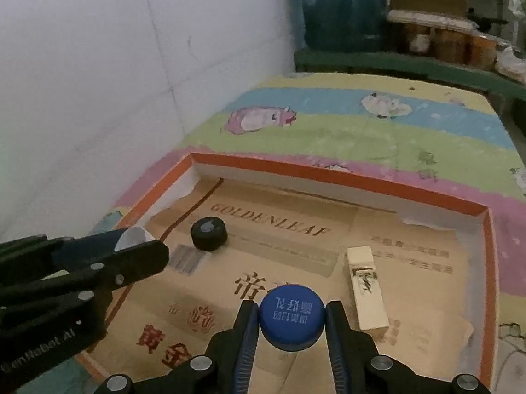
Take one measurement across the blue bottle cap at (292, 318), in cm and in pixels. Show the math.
Actual size ≈ 3.1 cm
Endpoints: (292, 284), (292, 352)
Size in pixels = 352 − 284 = 68 px
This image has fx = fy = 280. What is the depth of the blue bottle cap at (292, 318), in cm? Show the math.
Distance from the camera = focal length × actual size ÷ size in pixels = 280 × 3.1 ÷ 68 = 12.8 cm
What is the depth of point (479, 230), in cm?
19.4
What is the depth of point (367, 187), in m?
0.23
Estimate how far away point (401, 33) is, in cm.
62.9
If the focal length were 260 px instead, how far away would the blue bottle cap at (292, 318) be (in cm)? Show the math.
Distance from the camera = focal length × actual size ÷ size in pixels = 260 × 3.1 ÷ 68 = 11.9 cm
